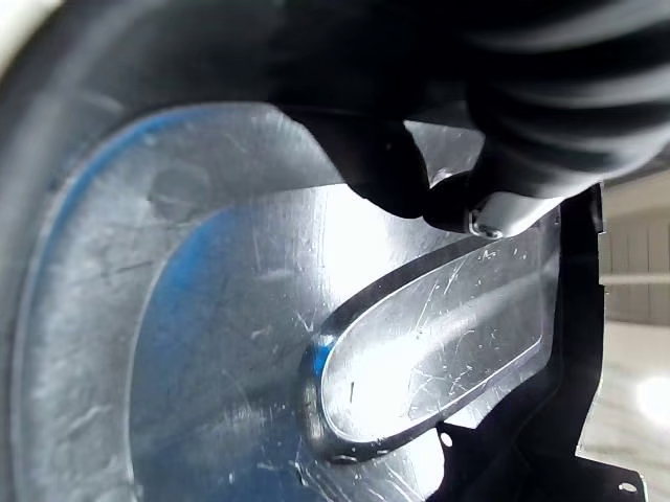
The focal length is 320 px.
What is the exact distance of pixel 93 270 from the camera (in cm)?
6.1

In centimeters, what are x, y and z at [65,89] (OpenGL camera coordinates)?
(-4.3, 2.6, -4.9)

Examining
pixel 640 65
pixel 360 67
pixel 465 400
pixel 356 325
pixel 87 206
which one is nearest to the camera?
pixel 640 65

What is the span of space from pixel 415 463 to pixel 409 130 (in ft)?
0.42

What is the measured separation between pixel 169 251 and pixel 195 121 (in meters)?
0.03

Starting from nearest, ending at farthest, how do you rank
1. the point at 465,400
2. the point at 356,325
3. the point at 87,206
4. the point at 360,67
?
the point at 87,206, the point at 360,67, the point at 356,325, the point at 465,400

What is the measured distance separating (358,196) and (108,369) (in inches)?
2.92

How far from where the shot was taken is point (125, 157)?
2.42 inches

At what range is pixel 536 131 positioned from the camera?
0.07m

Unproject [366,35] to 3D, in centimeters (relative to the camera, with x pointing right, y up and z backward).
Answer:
(0.6, 5.2, -7.3)

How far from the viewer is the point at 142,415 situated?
6.4cm

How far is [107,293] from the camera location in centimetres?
6.2

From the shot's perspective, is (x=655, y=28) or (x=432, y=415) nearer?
(x=655, y=28)

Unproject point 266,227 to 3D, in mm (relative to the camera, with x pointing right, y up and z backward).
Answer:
(-20, 8, -81)

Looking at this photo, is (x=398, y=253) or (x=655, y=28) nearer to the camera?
(x=655, y=28)

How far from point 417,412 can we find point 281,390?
65 millimetres

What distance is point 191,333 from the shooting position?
6.9 centimetres

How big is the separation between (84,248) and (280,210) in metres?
0.04

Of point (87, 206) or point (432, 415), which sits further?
point (432, 415)

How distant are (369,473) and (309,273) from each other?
0.07 metres

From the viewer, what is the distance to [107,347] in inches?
2.46

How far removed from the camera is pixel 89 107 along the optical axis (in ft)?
0.18

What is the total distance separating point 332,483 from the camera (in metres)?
0.10
